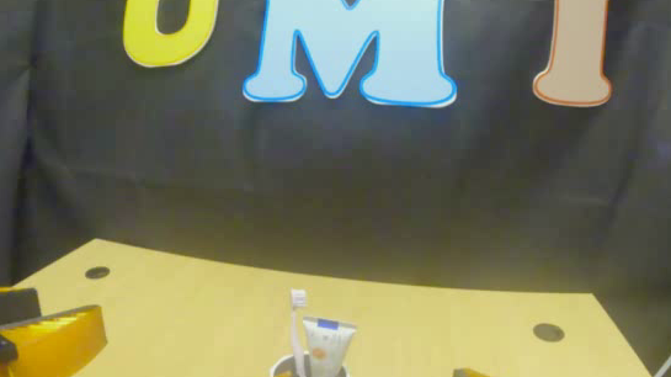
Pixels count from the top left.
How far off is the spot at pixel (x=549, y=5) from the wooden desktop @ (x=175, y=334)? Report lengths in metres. Around 0.852 metres.
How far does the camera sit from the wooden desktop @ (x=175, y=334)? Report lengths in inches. Around 20.9 inches.
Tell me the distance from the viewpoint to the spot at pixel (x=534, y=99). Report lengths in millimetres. Around 573 millimetres.
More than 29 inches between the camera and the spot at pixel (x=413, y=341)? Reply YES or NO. NO.
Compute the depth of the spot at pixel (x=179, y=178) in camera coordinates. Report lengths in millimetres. Around 767 millimetres.
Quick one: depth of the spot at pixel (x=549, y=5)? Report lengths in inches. Around 20.9 inches.
